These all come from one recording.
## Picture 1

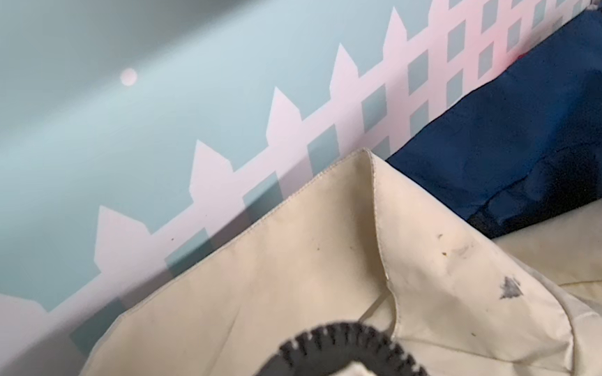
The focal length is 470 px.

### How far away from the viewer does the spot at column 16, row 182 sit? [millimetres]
It's 212mm away.

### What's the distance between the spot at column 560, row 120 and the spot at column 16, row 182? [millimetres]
Roughly 261mm in a straight line.

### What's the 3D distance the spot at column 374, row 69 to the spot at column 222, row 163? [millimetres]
Best guess: 145mm.

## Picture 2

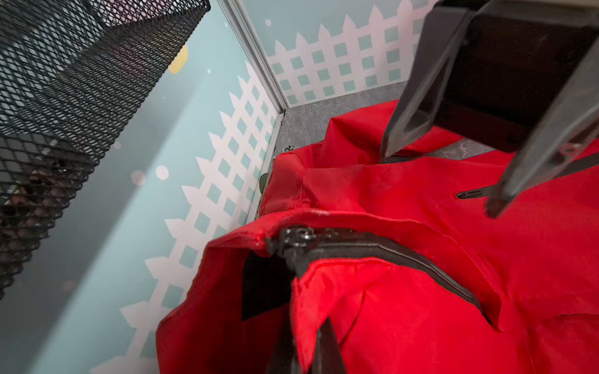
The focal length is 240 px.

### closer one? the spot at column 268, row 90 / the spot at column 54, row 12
Going with the spot at column 54, row 12.

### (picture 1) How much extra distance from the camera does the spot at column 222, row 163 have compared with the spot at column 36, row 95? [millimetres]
The spot at column 222, row 163 sits 86mm further back.

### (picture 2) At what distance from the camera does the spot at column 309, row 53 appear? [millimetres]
It's 609mm away.

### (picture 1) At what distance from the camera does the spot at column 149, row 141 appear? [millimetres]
I'd estimate 249mm.

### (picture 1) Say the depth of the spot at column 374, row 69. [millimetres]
The depth is 358mm.

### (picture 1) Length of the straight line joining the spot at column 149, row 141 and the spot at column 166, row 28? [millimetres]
56mm

